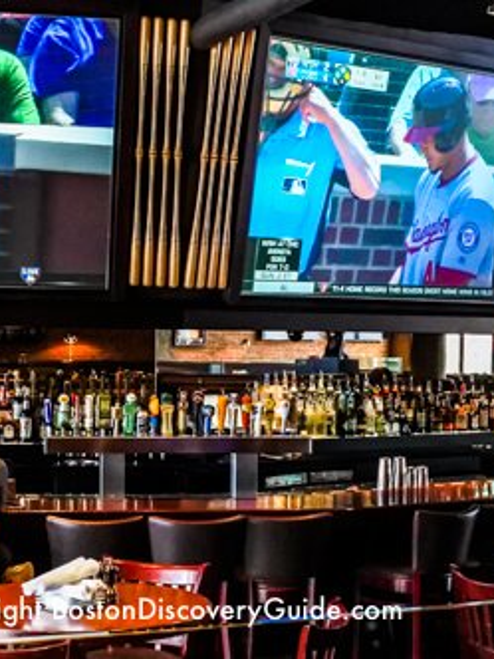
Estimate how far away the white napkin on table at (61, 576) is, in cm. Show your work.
Endpoints: (21, 588), (100, 563)
Actual size ≈ 28.1 cm
Apparent size = √((100 − 21)² + (588 − 563)²) = 83 px
Focal length ≈ 1370 px
Distance from the camera = focal length × actual size / apparent size = 1370 × 28.1 / 83 = 463.8 cm
